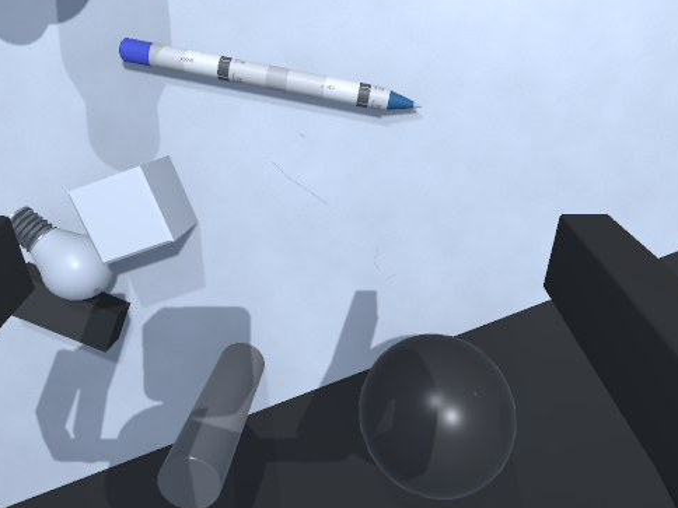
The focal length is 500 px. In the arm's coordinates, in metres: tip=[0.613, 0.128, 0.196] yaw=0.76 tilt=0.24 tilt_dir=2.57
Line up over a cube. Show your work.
Cube: pixel (135, 210)
Spot straight below the gripper: (332, 156)
Offset right in the picture ~ -0.082 m
Offset up in the picture ~ -0.018 m
Picture right, in the arm's axes = (cos(yaw), sin(yaw)) = (cos(0.76), sin(0.76)) = (0.725, 0.689)
Picture up, in the arm's axes = (-sin(yaw), cos(yaw)) = (-0.689, 0.725)
Move = offset right * picture right + offset up * picture up = -0.082 * (0.725, 0.689) + (-0.018) * (-0.689, 0.725) = (-0.047, -0.070) m
New position = tip + move = (0.613, 0.128) + (-0.047, -0.070) = (0.566, 0.058) m
Length of the move = sqrt((-0.047)**2 + (-0.070)**2) = 0.084 m
Lined up to begin with (within 0.02 m)? 0.084 >= 0.02, so no
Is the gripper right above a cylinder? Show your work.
Cylinder: pixel (212, 430)
Spot straight below the gripper: (332, 156)
Offset right in the picture ~ -0.044 m
Offset up in the picture ~ -0.102 m
Picture right, in the arm's axes = (cos(yaw), sin(yaw)) = (cos(0.76), sin(0.76)) = (0.725, 0.689)
Picture up, in the arm's axes = (-sin(yaw), cos(yaw)) = (-0.689, 0.725)
Move = offset right * picture right + offset up * picture up = -0.044 * (0.725, 0.689) + (-0.102) * (-0.689, 0.725) = (0.038, -0.104) m
New position = tip + move = (0.613, 0.128) + (0.038, -0.104) = (0.651, 0.024) m
Length of the move = sqrt(0.038**2 + (-0.104)**2) = 0.111 m
Lined up (within 0.02 m)? 0.111 >= 0.02, so no
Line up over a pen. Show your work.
Pen: pixel (262, 76)
Spot straight below the gripper: (332, 156)
Offset right in the picture ~ -0.030 m
Offset up in the picture ~ 0.037 m
Picture right, in the arm's axes = (cos(yaw), sin(yaw)) = (cos(0.76), sin(0.76)) = (0.725, 0.689)
Picture up, in the arm's axes = (-sin(yaw), cos(yaw)) = (-0.689, 0.725)
Move = offset right * picture right + offset up * picture up = -0.030 * (0.725, 0.689) + 0.037 * (-0.689, 0.725) = (-0.047, 0.006) m
New position = tip + move = (0.613, 0.128) + (-0.047, 0.006) = (0.566, 0.134) m
Length of the move = sqrt((-0.047)**2 + 0.006**2) = 0.047 m
Lined up to begin with (within 0.02 m)? 0.047 >= 0.02, so no
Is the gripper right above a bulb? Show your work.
Bulb: pixel (62, 256)
Spot straight below the gripper: (332, 156)
Offset right in the picture ~ -0.122 m
Offset up in the picture ~ -0.043 m
Picture right, in the arm's axes = (cos(yaw), sin(yaw)) = (cos(0.76), sin(0.76)) = (0.725, 0.689)
Picture up, in the arm's axes = (-sin(yaw), cos(yaw)) = (-0.689, 0.725)
Move = offset right * picture right + offset up * picture up = -0.122 * (0.725, 0.689) + (-0.043) * (-0.689, 0.725) = (-0.059, -0.115) m
New position = tip + move = (0.613, 0.128) + (-0.059, -0.115) = (0.554, 0.013) m
Length of the move = sqrt((-0.059)**2 + (-0.115)**2) = 0.129 m
Lined up (within 0.02 m)? 0.129 >= 0.02, so no
